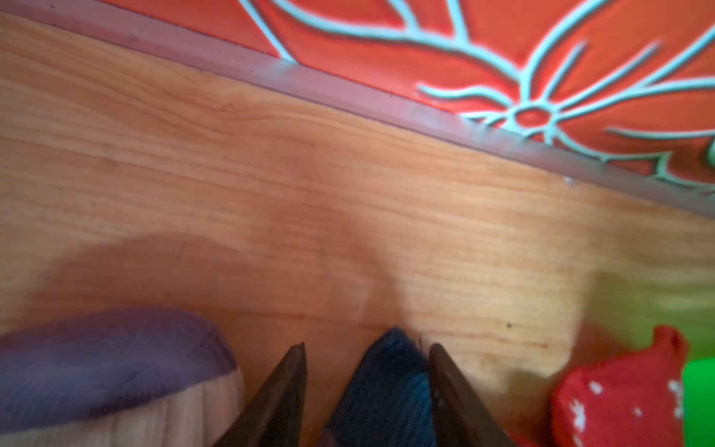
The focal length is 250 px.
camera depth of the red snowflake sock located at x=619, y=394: 11.5 cm
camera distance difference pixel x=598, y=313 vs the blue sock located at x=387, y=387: 4.3 cm
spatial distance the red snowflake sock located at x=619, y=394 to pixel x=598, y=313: 3.8 cm
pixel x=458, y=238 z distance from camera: 12.8 cm
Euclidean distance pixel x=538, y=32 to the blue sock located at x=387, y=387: 16.0 cm
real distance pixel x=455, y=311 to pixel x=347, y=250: 5.8 cm
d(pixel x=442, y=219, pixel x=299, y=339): 8.5 cm
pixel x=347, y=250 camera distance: 11.1 cm
